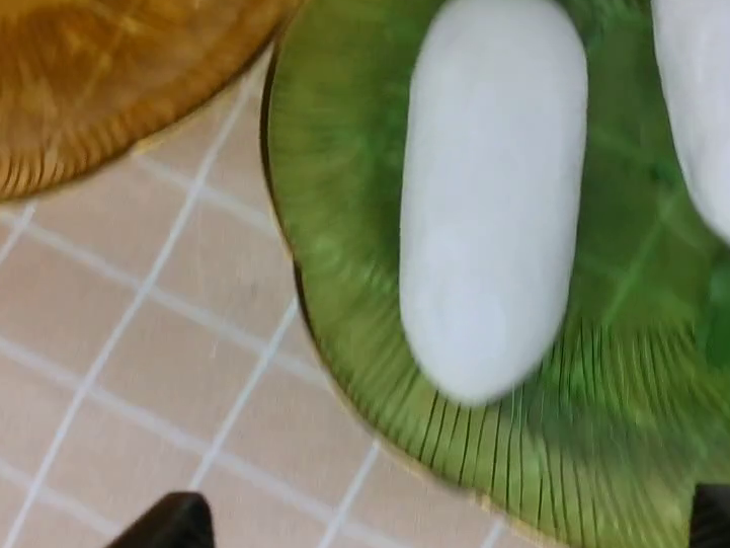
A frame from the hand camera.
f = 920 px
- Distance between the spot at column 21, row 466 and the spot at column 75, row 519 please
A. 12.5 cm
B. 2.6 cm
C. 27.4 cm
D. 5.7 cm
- B
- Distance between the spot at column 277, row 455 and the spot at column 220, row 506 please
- 2.7 cm
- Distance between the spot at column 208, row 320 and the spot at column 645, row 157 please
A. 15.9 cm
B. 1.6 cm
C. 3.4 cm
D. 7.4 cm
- A
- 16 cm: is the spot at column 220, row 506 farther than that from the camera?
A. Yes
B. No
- A
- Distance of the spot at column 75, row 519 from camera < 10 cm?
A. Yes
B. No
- B
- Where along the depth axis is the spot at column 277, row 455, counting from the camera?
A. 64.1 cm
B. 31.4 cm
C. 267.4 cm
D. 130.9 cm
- B
